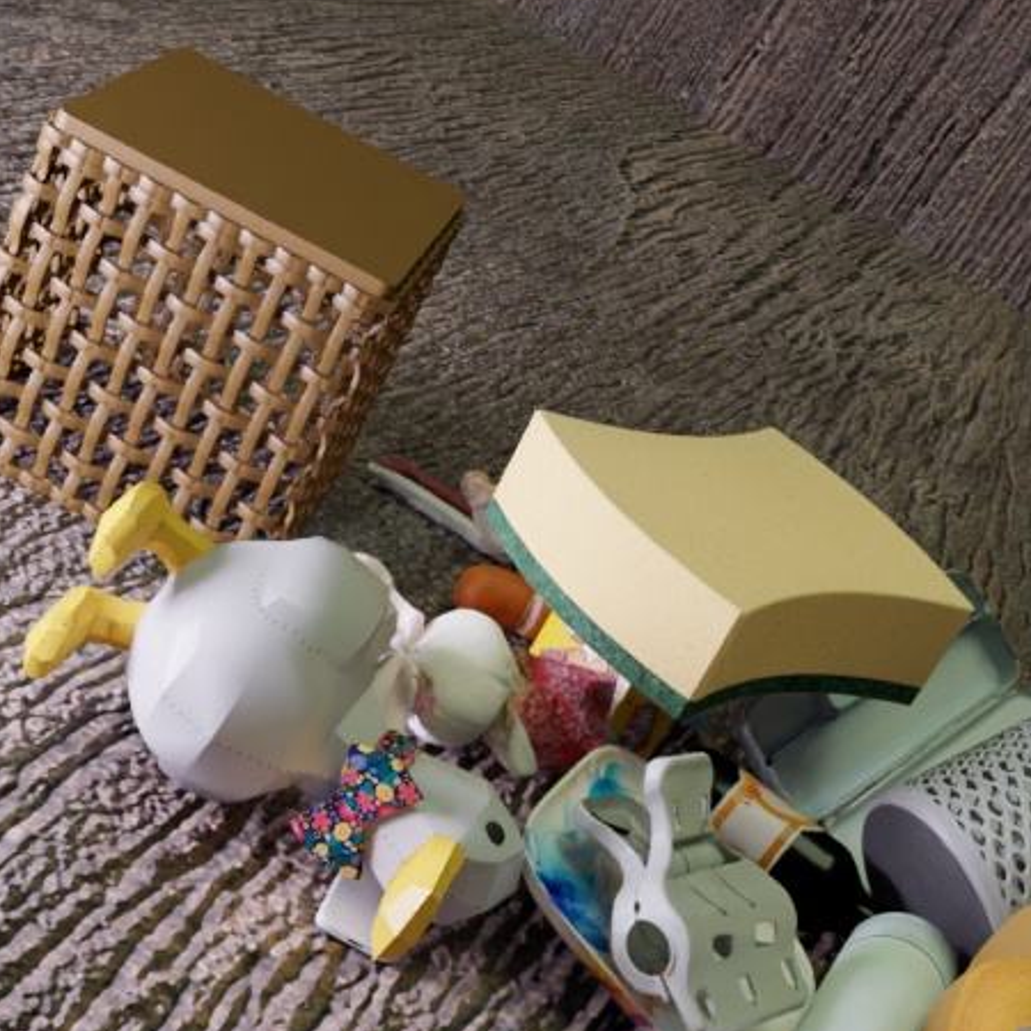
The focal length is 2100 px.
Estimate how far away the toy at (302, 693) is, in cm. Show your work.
Edges: (101, 513), (520, 872)
Actual size across the view ≈ 27.7 cm
Apparent size = √((520 − 101)² + (872 − 513)²) = 552 px
Distance = focal length × actual size ÷ apparent size = 2100 × 27.7 ÷ 552 = 105.4 cm
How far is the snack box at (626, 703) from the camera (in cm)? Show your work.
Edges: (532, 633), (660, 748)
Actual size across the view ≈ 10.6 cm
Apparent size = √((660 − 532)² + (748 − 633)²) = 172 px
Distance = focal length × actual size ÷ apparent size = 2100 × 10.6 ÷ 172 = 129.4 cm
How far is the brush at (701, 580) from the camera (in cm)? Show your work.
Edges: (538, 410), (874, 697)
Actual size across the view ≈ 26.3 cm
Apparent size = √((874 − 538)² + (697 − 410)²) = 442 px
Distance = focal length × actual size ÷ apparent size = 2100 × 26.3 ÷ 442 = 125.0 cm
